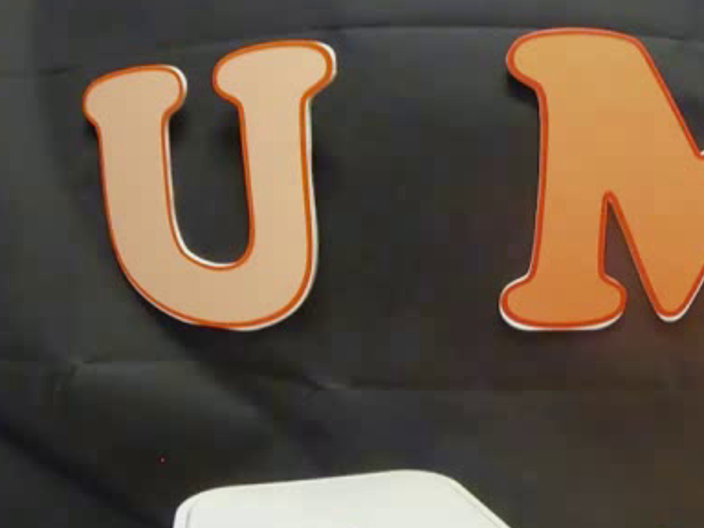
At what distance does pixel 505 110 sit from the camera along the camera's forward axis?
0.534 meters

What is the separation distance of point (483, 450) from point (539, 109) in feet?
1.386

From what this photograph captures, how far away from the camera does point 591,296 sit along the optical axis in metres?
0.540

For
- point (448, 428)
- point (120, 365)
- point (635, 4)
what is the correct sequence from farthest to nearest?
1. point (120, 365)
2. point (448, 428)
3. point (635, 4)

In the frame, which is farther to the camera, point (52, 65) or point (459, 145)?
point (52, 65)

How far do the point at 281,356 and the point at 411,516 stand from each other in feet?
0.941

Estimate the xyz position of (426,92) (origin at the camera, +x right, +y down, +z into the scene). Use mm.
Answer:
(66, -190, 549)

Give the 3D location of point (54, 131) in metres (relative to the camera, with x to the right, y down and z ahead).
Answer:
(-0.391, -0.187, 0.667)

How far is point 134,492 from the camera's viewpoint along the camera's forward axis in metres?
0.752

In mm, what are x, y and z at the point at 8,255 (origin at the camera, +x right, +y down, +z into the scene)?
(-454, -16, 671)

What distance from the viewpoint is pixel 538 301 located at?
0.554 m

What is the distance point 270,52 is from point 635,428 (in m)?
0.606

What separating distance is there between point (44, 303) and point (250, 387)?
0.297 meters

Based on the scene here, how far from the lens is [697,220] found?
49.9 cm

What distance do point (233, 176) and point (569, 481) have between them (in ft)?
1.774

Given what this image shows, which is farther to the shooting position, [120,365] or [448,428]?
[120,365]

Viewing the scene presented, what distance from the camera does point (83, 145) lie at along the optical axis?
66.4cm

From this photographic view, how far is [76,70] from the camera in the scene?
2.134 ft

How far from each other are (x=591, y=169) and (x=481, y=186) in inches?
4.25

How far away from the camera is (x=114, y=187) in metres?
0.658

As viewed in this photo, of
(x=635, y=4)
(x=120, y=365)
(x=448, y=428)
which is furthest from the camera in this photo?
(x=120, y=365)

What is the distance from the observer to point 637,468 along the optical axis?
1.929ft
